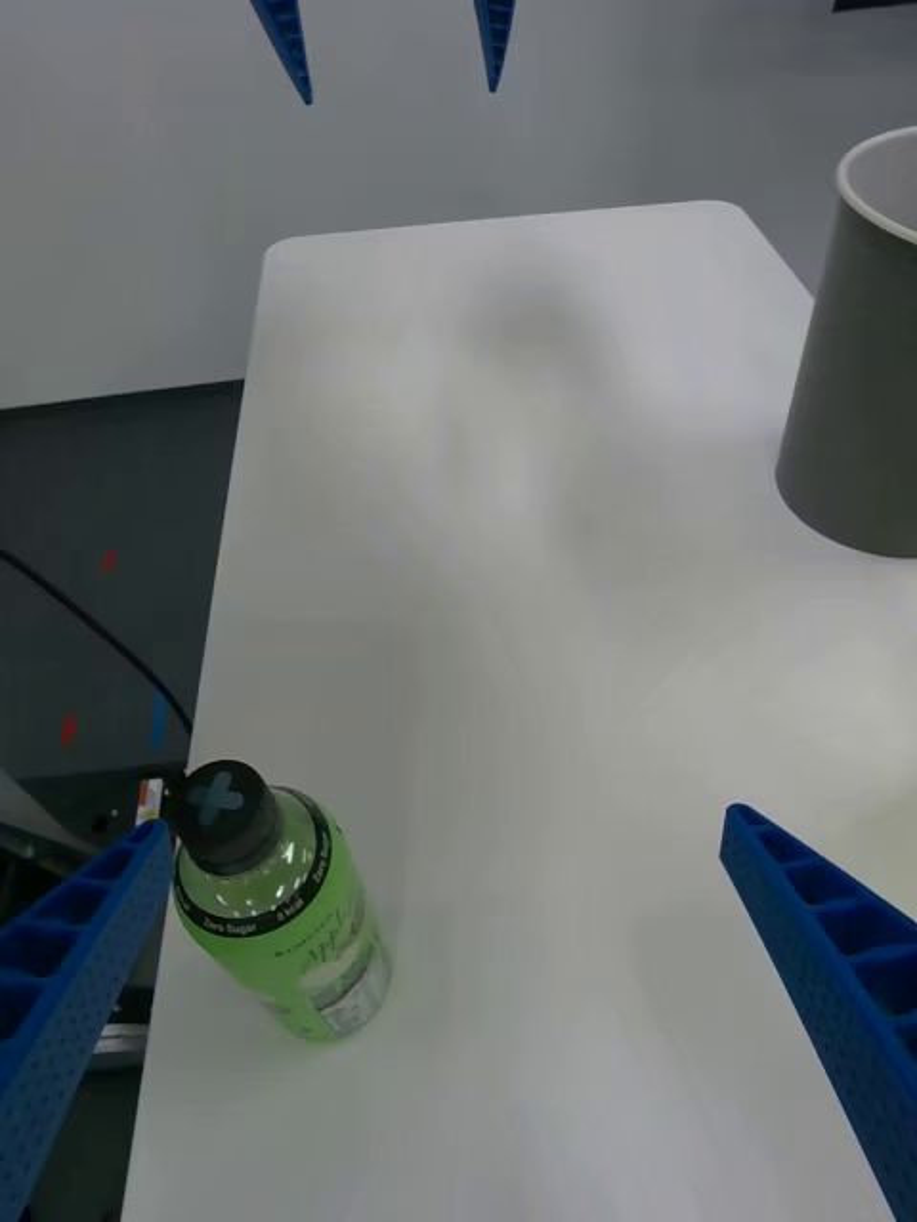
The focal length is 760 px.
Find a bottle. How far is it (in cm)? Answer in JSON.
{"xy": [277, 892], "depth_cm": 24.8}
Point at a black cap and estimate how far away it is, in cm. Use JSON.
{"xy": [224, 816], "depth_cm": 22.7}
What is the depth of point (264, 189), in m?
1.669
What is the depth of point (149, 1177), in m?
0.335
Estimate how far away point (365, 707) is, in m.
0.495
